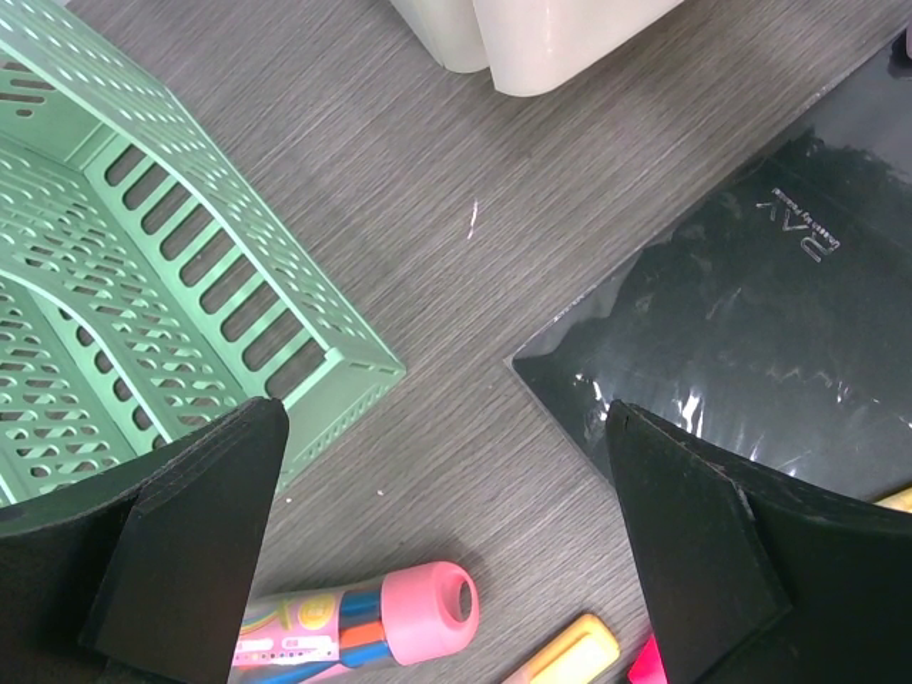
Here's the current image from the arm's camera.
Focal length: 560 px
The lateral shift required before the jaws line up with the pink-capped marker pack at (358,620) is 4 centimetres to the left.
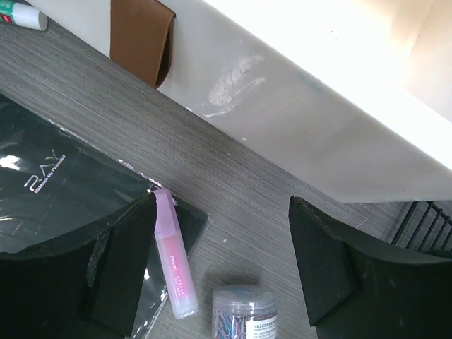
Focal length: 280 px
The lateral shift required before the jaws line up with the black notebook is 15 centimetres to the left.
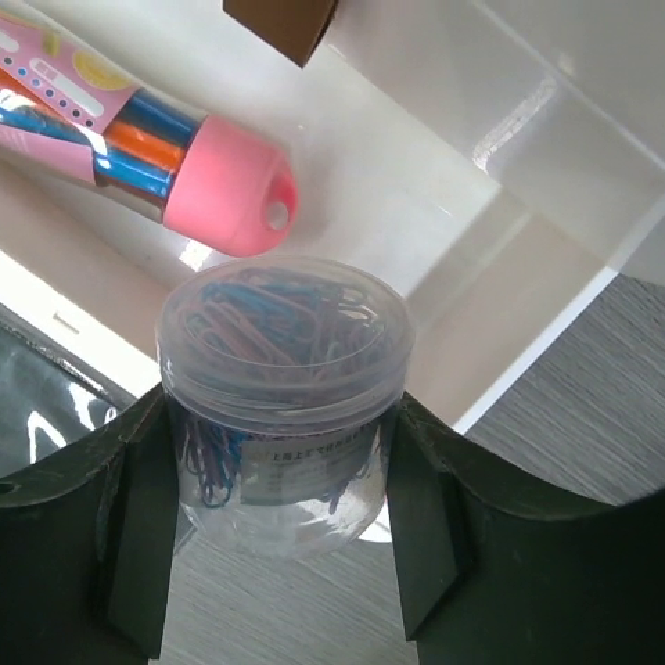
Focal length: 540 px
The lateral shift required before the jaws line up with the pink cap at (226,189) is 2 centimetres to the left.
